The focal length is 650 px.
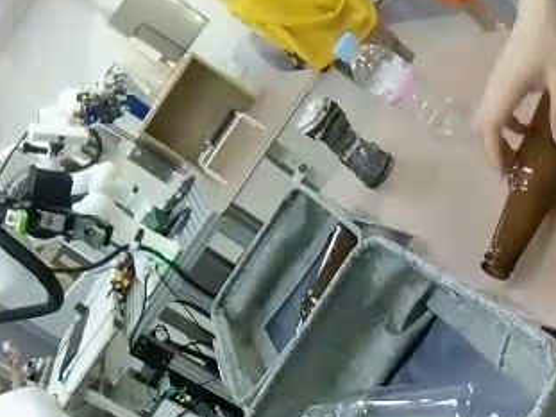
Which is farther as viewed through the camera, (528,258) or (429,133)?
(429,133)

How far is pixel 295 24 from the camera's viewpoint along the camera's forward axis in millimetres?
2352

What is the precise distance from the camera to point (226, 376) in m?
0.702

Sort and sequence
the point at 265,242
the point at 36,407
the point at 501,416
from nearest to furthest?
the point at 501,416
the point at 36,407
the point at 265,242

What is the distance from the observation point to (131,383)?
242.6 cm

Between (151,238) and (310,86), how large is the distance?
80.9cm

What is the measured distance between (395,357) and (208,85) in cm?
212.1

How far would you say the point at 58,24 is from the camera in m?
5.398

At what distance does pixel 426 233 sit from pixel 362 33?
75.46 inches

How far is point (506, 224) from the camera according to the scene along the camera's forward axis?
20.27 inches

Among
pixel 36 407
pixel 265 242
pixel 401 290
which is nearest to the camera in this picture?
pixel 401 290

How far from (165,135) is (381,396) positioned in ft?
6.790

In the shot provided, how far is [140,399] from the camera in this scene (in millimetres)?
2445

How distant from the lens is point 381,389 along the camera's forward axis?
569 mm

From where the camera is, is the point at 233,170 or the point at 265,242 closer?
the point at 265,242

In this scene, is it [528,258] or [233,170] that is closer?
[528,258]

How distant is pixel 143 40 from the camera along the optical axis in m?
5.672

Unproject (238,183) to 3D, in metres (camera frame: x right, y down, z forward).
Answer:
(-0.133, -0.086, 2.219)

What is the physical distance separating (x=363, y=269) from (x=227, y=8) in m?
2.014

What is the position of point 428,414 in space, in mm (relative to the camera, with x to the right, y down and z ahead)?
(121, 159, 487)

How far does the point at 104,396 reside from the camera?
7.997ft

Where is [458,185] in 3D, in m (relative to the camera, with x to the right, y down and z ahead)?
(0.196, -0.028, 0.691)

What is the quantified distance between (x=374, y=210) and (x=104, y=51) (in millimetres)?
5218
